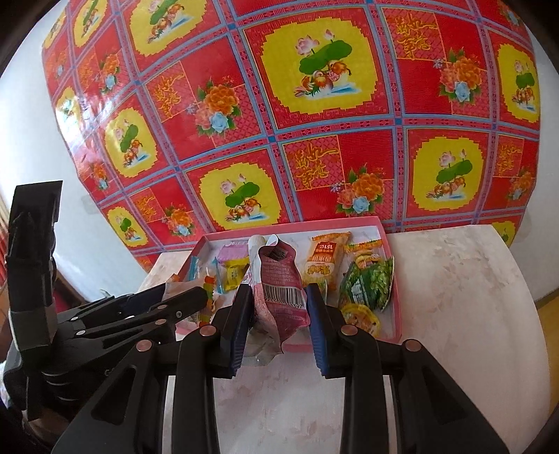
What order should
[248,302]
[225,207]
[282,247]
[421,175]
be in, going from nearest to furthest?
[248,302] < [282,247] < [421,175] < [225,207]

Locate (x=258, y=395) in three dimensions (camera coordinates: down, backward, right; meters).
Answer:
(0.154, -0.163, -0.020)

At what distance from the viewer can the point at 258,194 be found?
11.30 inches

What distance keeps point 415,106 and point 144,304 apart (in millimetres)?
334

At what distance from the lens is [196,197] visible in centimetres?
30.7

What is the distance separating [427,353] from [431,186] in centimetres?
24.5

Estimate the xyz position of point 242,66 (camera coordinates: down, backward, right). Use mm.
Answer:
(-180, -177, -40)

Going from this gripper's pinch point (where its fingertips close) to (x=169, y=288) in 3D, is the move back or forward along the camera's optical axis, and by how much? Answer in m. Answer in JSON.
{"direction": "forward", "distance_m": 0.036}

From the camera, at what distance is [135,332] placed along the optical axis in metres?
0.085

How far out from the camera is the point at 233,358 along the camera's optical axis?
0.068m

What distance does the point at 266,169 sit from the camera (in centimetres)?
26.1

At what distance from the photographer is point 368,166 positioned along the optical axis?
23.2 cm

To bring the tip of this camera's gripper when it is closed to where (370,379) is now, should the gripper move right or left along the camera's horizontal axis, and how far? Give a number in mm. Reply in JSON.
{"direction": "right", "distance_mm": 27}

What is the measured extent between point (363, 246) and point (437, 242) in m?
0.115

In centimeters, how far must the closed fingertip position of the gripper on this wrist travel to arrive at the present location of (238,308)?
4.3

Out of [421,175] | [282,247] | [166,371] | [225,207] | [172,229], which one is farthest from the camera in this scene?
[172,229]

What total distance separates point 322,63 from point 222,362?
0.249 m

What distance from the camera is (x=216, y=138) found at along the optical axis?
0.787 feet

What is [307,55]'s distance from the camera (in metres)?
0.160

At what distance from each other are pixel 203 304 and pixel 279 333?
8.8 cm

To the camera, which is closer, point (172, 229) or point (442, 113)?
point (442, 113)

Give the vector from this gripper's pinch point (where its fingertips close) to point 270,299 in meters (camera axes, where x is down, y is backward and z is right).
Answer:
(-0.004, 0.026, -0.006)

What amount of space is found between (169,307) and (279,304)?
3.13 inches

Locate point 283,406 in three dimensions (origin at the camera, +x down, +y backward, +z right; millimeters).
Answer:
(157, -149, 4)

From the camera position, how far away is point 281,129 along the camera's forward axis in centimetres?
22.3

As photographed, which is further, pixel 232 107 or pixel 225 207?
pixel 225 207

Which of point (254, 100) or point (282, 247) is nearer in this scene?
point (282, 247)
